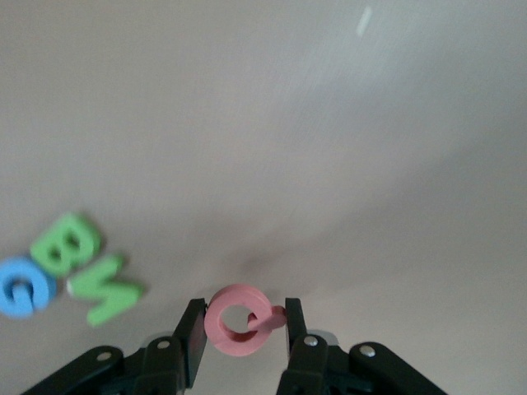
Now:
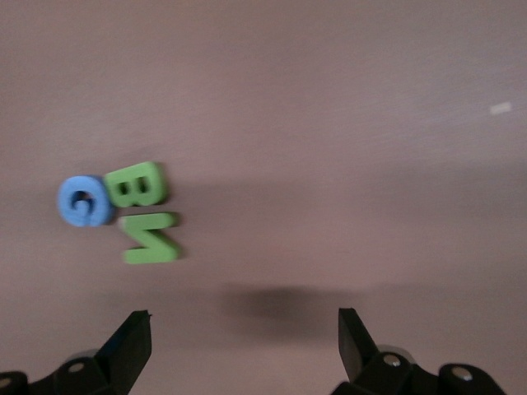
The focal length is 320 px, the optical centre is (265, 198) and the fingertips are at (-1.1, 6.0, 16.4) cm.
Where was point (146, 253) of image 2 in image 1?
[110, 306]
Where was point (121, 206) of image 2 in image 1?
[60, 273]
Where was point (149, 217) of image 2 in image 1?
[95, 270]
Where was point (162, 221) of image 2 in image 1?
[110, 267]
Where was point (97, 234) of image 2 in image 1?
[52, 314]
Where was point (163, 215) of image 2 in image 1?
[108, 260]
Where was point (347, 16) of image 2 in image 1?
out of view
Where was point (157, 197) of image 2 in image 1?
[93, 245]
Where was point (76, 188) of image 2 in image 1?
[6, 276]
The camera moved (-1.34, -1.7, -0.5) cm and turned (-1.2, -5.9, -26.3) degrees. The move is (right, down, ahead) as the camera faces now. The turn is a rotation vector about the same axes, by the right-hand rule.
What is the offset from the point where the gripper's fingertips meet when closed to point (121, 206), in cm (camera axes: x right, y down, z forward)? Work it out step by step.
Match in image 1: (60, 273)
Lens distortion: small
Corrected for the turn = (60, 273) rotated by (1.2, 5.9, 26.3) degrees = (94, 177)
Disparity in y = 177 - 206 = -29 px
Pixels from centre = 177 - 198 = -21 px
Depth = (focal length × move down - pixels from centre × move ahead) / disparity = (320 × (-1.7) - (-21) × (-0.5)) / (-29) = (-544 - 10.5) / (-29) = -554.5 / (-29) = 19.1 cm
Right of the camera = (x - centre x) × depth / focal length = (121 - 265) × 19.1 / 320 = -8.6 cm
Down from the camera = (y - centre y) × depth / focal length = (206 - 198) × 19.1 / 320 = 0.5 cm
From the fingertips = (right, down, depth) - fingertips = (-8.6, 0.5, 19.1) - (-1.1, 6.0, 16.4) = (-7.5, -5.5, 2.7) cm
Between the fingers? no
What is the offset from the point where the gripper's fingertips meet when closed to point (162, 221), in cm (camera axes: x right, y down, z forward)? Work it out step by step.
Match in image 1: (110, 267)
Lens distortion: small
Corrected for the turn = (110, 267) rotated by (1.2, 5.9, 26.3) degrees = (136, 192)
Disparity in y = 192 - 221 = -29 px
Pixels from centre = 192 - 198 = -6 px
Depth = (focal length × move down - pixels from centre × move ahead) / disparity = (320 × (-1.7) - (-6) × (-0.5)) / (-29) = (-544 - 3) / (-29) = -547 / (-29) = 18.9 cm
Right of the camera = (x - centre x) × depth / focal length = (162 - 265) × 18.9 / 320 = -6.1 cm
Down from the camera = (y - centre y) × depth / focal length = (221 - 198) × 18.9 / 320 = 1.4 cm
From the fingertips = (right, down, depth) - fingertips = (-6.1, 1.4, 18.9) - (-1.1, 6.0, 16.4) = (-5.0, -4.6, 2.5) cm
Between the fingers? no
